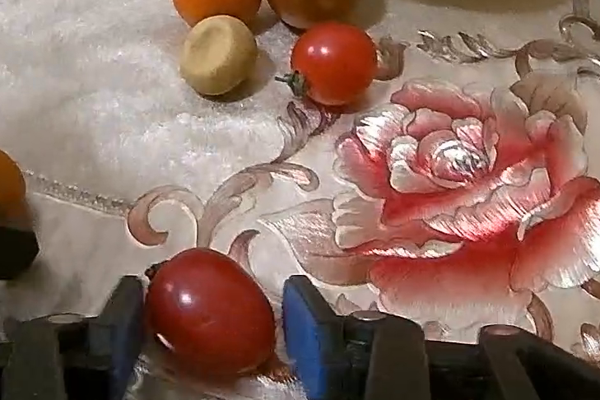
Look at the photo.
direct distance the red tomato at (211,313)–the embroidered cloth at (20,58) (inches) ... 6
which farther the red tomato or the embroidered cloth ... embroidered cloth
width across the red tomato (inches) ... 1
